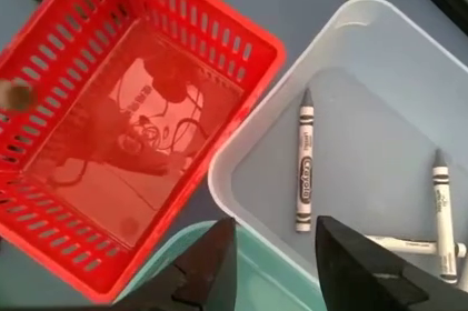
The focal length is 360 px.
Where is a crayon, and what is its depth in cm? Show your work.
Position in the image: (302, 226)
Edge pixels: (303, 231), (306, 90)
Size in the image = sqrt((306 - 303)^2 + (231 - 90)^2) = 141 px
True size ≈ 8.7 cm
Depth = focal length * true size / size in the image = 360 * 8.7 / 141 = 22.2 cm
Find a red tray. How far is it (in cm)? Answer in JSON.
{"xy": [147, 63], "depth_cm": 22.8}
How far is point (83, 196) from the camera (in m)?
0.22
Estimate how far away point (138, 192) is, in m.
0.22
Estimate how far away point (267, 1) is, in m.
0.23
